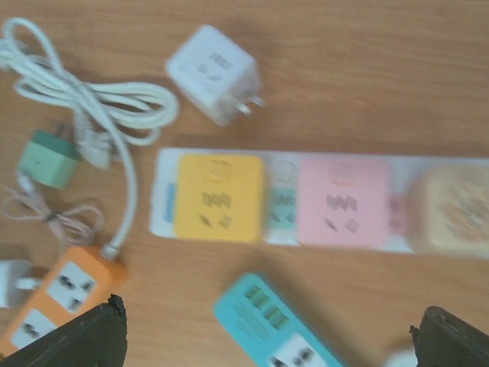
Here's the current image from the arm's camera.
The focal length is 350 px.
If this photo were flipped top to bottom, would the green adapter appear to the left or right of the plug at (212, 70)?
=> left
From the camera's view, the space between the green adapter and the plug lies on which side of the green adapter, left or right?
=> right
